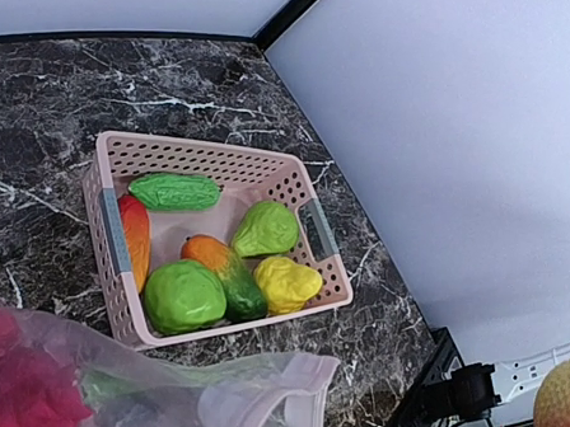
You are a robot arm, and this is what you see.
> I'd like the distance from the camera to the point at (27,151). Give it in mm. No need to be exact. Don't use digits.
Four hundred six millimetres
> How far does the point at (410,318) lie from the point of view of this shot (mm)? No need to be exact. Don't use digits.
Seven hundred sixty-nine millimetres
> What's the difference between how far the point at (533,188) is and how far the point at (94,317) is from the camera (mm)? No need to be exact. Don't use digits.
Three hundred ten millimetres
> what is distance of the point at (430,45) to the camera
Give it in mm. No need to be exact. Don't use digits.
Seven hundred forty-two millimetres
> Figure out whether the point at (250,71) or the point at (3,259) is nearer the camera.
The point at (3,259)
